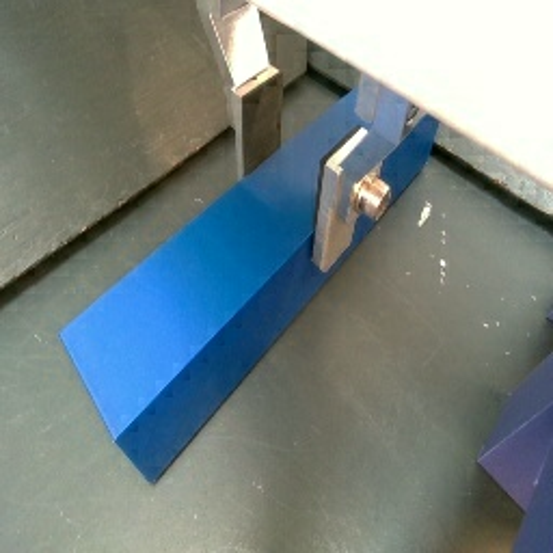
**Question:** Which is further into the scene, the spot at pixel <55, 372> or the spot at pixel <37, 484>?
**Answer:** spot at pixel <55, 372>

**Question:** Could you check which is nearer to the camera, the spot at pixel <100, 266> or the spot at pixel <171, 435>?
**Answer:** spot at pixel <171, 435>

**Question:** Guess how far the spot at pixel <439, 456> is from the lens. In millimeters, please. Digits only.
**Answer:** 130

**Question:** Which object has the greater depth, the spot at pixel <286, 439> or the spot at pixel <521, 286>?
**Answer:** spot at pixel <521, 286>

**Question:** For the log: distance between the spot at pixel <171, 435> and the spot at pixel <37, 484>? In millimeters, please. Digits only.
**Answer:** 49

